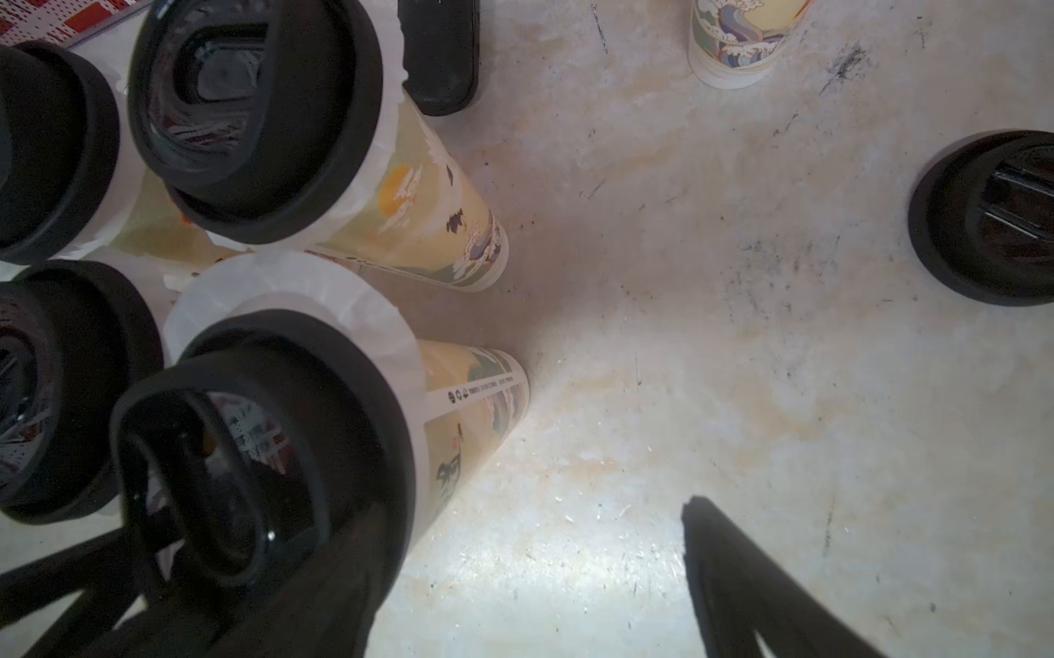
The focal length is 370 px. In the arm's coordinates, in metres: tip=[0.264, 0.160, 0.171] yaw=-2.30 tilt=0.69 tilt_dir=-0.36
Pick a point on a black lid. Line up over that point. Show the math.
Black lid: at (268, 181)
Going straight down, the gripper lands at: (601, 445)
Offset right in the image ≈ -0.078 m
Offset up in the image ≈ 0.092 m
Image right, in the arm's axes = (cos(yaw), sin(yaw)) = (cos(-2.30), sin(-2.30)) = (-0.666, -0.746)
Image up, in the arm's axes = (-sin(yaw), cos(yaw)) = (0.746, -0.666)
Move = offset right × image right + offset up × image up = -0.078 × (-0.666, -0.746) + 0.092 × (0.746, -0.666) = (0.121, -0.003) m
Goal = tip + move = (0.264, 0.160) + (0.121, -0.003) = (0.385, 0.157) m
Distance to move = √(0.121² + (-0.003)²) = 0.121 m
Lined up to begin with (within 0.02 m)? 0.121 ≥ 0.02, so no
